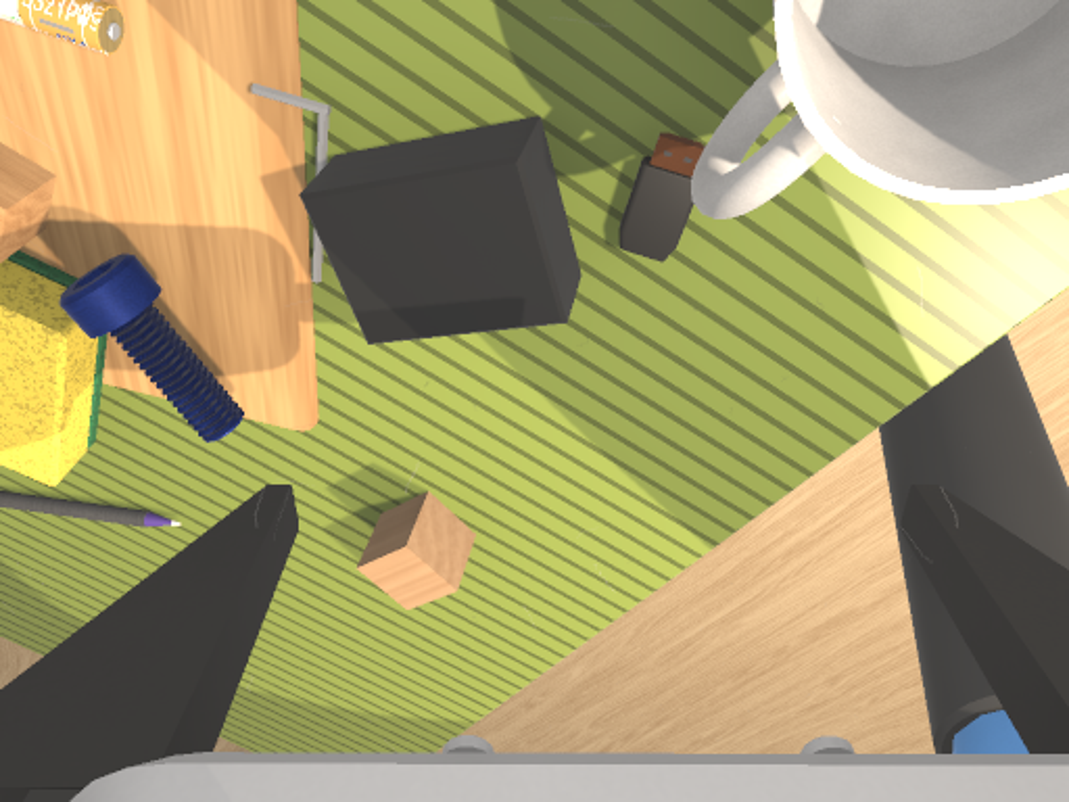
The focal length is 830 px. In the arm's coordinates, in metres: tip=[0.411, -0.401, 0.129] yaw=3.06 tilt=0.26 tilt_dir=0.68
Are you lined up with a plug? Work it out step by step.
Plug: at (660, 199)
Spot straight below the gripper: (662, 174)
Offset right in the image ≈ 0.001 m
Offset up in the image ≈ -0.008 m
Image right, in the arm's axes = (cos(yaw), sin(yaw)) = (cos(3.06), sin(3.06)) = (-0.997, 0.082)
Image up, in the arm's axes = (-sin(yaw), cos(yaw)) = (-0.082, -0.997)
Move = offset right × image right + offset up × image up = 0.001 × (-0.997, 0.082) + (-0.008) × (-0.082, -0.997) = (0.000, 0.008) m
New position = tip + move = (0.411, -0.401) + (0.000, 0.008) = (0.411, -0.393) m
Distance to move = √(0.000² + 0.008²) = 0.008 m
Lined up (within 0.02 m)? 0.008 < 0.02, so yes
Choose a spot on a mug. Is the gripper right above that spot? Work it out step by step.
Mug: at (903, 103)
Spot straight below the gripper: (662, 174)
Offset right in the image ≈ 0.056 m
Offset up in the image ≈ 0.033 m
Image right, in the arm's axes = (cos(yaw), sin(yaw)) = (cos(3.06), sin(3.06)) = (-0.997, 0.082)
Image up, in the arm's axes = (-sin(yaw), cos(yaw)) = (-0.082, -0.997)
Move = offset right × image right + offset up × image up = 0.056 × (-0.997, 0.082) + 0.033 × (-0.082, -0.997) = (-0.059, -0.028) m
New position = tip + move = (0.411, -0.401) + (-0.059, -0.028) = (0.352, -0.429) m
Distance to move = √((-0.059)² + (-0.028)²) = 0.065 m
Lined up (within 0.02 m)? 0.065 ≥ 0.02, so no
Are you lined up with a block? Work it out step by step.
Block: at (447, 232)
Spot straight below the gripper: (662, 174)
Offset right in the image ≈ -0.059 m
Offset up in the image ≈ -0.012 m
Image right, in the arm's axes = (cos(yaw), sin(yaw)) = (cos(3.06), sin(3.06)) = (-0.997, 0.082)
Image up, in the arm's axes = (-sin(yaw), cos(yaw)) = (-0.082, -0.997)
Move = offset right × image right + offset up × image up = -0.059 × (-0.997, 0.082) + (-0.012) × (-0.082, -0.997) = (0.060, 0.007) m
New position = tip + move = (0.411, -0.401) + (0.060, 0.007) = (0.471, -0.394) m
Distance to move = √(0.060² + 0.007²) = 0.060 m
Lined up (within 0.02 m)? 0.060 ≥ 0.02, so no
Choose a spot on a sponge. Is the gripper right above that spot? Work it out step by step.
Sponge: at (44, 372)
Spot straight below the gripper: (662, 174)
Offset right in the image ≈ -0.224 m
Offset up in the image ≈ -0.088 m
Image right, in the arm's axes = (cos(yaw), sin(yaw)) = (cos(3.06), sin(3.06)) = (-0.997, 0.082)
Image up, in the arm's axes = (-sin(yaw), cos(yaw)) = (-0.082, -0.997)
Move = offset right × image right + offset up × image up = -0.224 × (-0.997, 0.082) + (-0.088) × (-0.082, -0.997) = (0.231, 0.069) m
New position = tip + move = (0.411, -0.401) + (0.231, 0.069) = (0.642, -0.332) m
Distance to move = √(0.231² + 0.069²) = 0.241 m
Lined up (within 0.02 m)? 0.241 ≥ 0.02, so no
